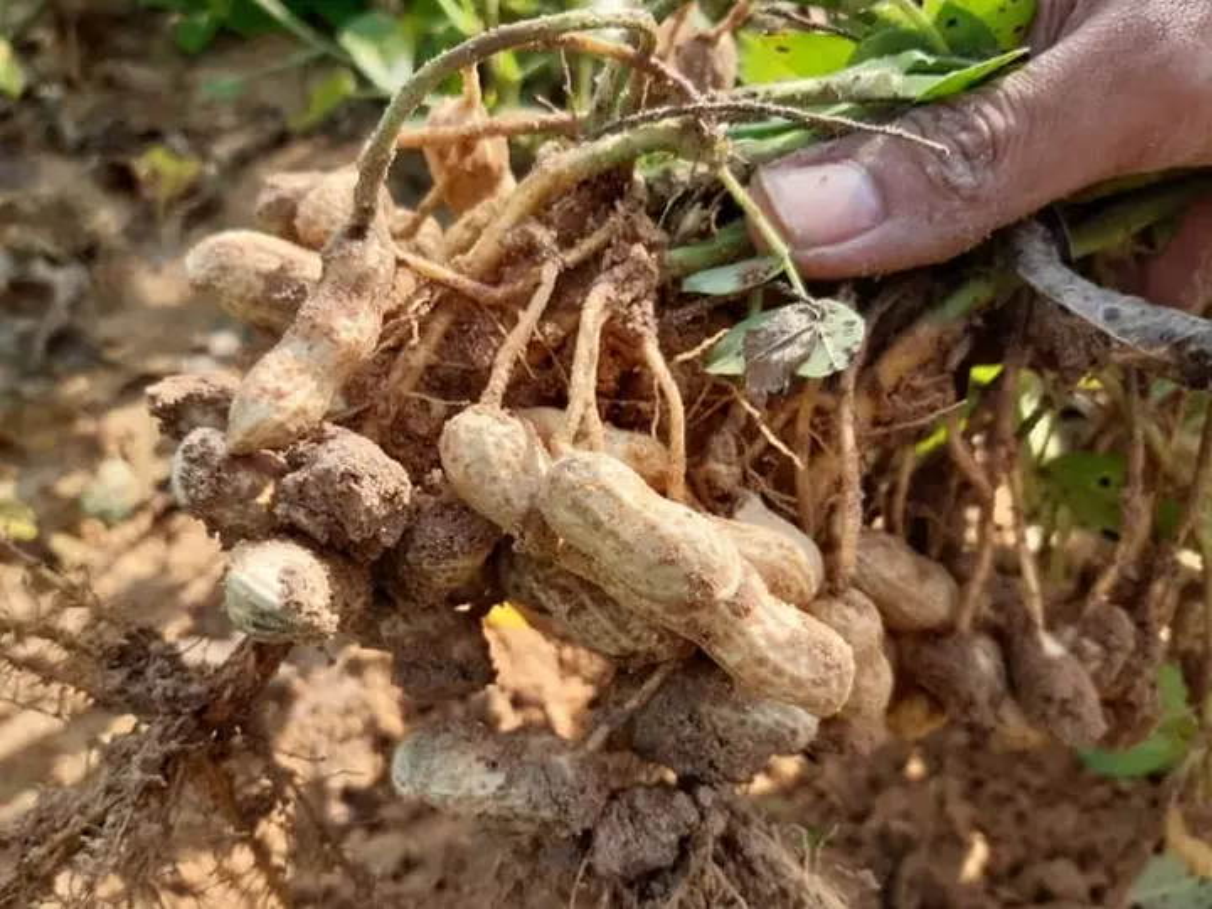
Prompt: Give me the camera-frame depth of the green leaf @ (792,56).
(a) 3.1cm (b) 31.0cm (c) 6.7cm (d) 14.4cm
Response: (b) 31.0cm

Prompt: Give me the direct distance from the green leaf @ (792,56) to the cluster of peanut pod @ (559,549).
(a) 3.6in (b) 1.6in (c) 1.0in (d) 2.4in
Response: (a) 3.6in

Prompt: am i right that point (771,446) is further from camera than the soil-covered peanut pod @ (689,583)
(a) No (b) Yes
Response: (b) Yes

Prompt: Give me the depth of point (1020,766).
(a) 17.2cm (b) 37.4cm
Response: (b) 37.4cm

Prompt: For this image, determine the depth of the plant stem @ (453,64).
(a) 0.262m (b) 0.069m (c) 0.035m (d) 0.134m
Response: (a) 0.262m

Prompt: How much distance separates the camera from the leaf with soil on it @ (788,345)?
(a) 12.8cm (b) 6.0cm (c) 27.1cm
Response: (c) 27.1cm

